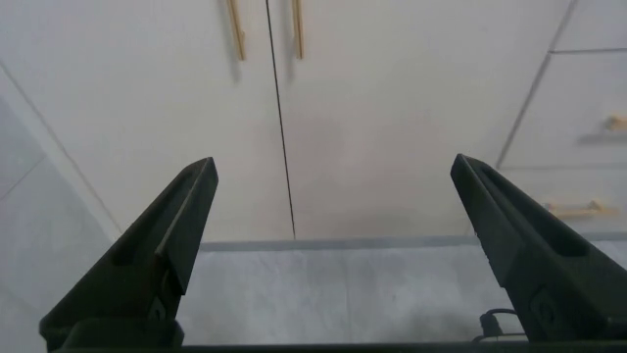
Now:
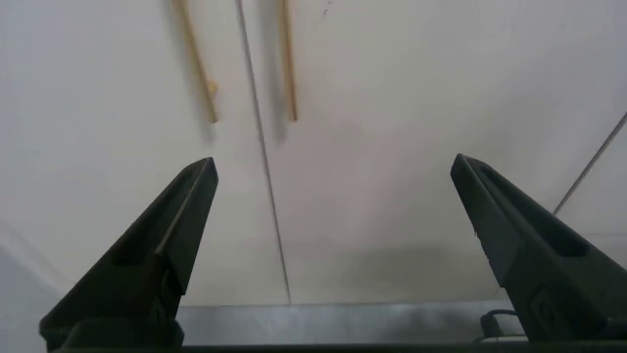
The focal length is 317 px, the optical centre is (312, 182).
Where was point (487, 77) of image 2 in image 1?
[431, 30]
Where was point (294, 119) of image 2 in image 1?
[301, 57]
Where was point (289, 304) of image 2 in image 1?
[294, 242]
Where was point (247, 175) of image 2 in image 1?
[264, 107]
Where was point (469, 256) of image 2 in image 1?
[439, 190]
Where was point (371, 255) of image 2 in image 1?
[359, 186]
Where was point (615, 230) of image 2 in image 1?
[555, 168]
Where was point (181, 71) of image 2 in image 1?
[224, 23]
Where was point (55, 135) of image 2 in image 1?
[133, 72]
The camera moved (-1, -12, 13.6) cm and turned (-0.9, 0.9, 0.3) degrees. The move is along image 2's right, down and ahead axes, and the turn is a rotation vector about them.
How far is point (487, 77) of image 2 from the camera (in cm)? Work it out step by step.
Same point in image 1: (431, 30)
Lens distortion: small
Without the rotation = (431, 30) rotated by (0.9, -0.9, -0.3) degrees = (425, 24)
Disparity in x = 425 - 487 = -62 px
Pixels from centre = 425 - 312 = 113 px
Depth = (focal length * move right - pixels from centre * move ahead) / disparity = (317 * (-1) - 113 * 13.6) / (-62) = (-317 - 1536.8) / (-62) = -1853.8 / (-62) = 29.9 cm
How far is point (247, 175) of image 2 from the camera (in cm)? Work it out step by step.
Same point in image 1: (264, 107)
Lens distortion: small
Without the rotation = (264, 107) rotated by (0.9, -0.9, -0.3) degrees = (258, 102)
Disparity in y = 102 - 175 = -73 px
Pixels from centre = 102 - 182 = -80 px
Depth = (focal length * move down - pixels from centre * move ahead) / disparity = (317 * (-12) - (-80) * 13.6) / (-73) = (-3804 - (-1088)) / (-73) = -2716 / (-73) = 37.2 cm
